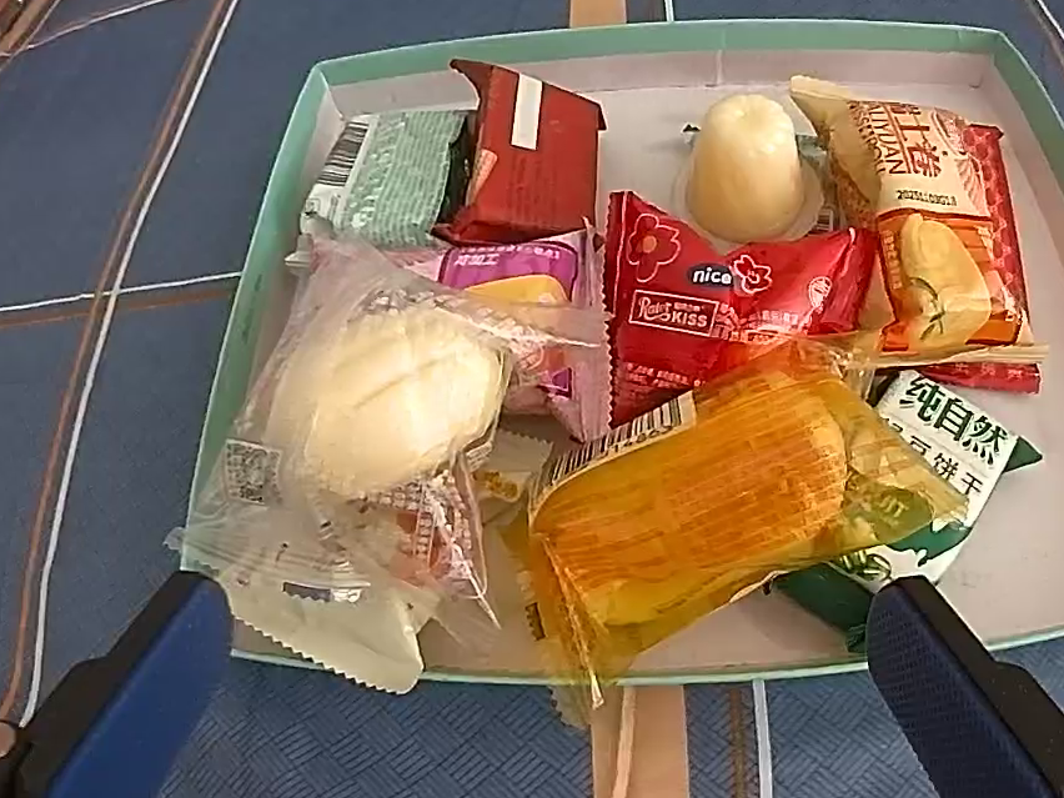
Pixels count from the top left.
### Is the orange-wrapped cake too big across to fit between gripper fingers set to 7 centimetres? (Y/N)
N

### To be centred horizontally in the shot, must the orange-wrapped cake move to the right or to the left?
Left

